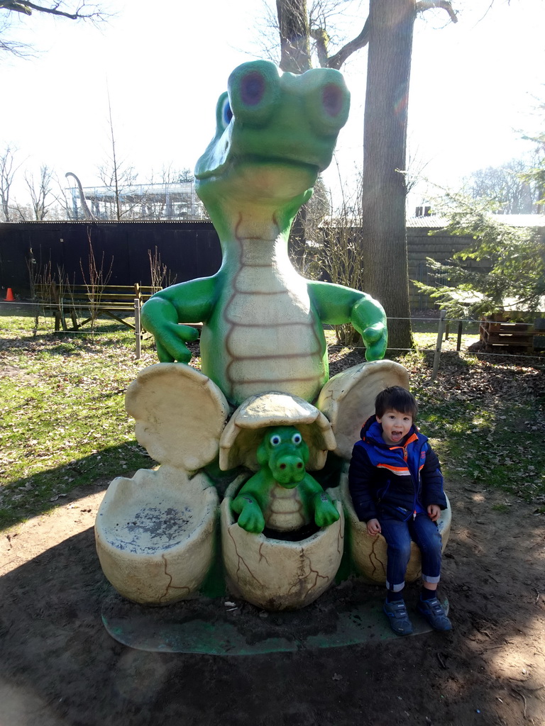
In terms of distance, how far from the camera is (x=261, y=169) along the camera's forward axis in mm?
2143

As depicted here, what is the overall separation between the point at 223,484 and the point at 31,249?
14266 millimetres

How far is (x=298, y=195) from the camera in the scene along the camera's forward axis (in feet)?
7.95

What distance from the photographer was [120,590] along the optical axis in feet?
7.07

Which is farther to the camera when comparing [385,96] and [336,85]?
[385,96]

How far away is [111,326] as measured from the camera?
37.9 ft

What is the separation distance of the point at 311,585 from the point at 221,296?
1430 mm

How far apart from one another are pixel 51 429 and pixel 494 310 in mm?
6676

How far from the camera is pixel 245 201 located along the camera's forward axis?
2416mm

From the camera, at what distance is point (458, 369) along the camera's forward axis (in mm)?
7949

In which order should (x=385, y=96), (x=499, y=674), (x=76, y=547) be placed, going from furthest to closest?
1. (x=385, y=96)
2. (x=76, y=547)
3. (x=499, y=674)

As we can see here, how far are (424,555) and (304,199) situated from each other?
1.87 meters

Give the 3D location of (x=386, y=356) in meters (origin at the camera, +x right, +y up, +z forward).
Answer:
(1.89, 0.11, 7.98)

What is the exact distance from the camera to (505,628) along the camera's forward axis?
7.32ft

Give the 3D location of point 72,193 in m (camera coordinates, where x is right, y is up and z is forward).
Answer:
(-10.27, 8.74, 24.66)

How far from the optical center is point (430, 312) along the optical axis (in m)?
14.1

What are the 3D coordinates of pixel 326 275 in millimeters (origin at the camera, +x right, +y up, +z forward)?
(1454, 2348, 12852)

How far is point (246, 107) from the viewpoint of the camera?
1918 millimetres

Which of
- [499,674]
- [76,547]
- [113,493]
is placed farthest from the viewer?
[76,547]

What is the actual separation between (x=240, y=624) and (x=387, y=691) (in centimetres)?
65

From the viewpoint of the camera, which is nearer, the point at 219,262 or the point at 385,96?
the point at 385,96

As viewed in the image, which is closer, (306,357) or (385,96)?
(306,357)

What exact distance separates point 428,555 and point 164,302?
170 cm
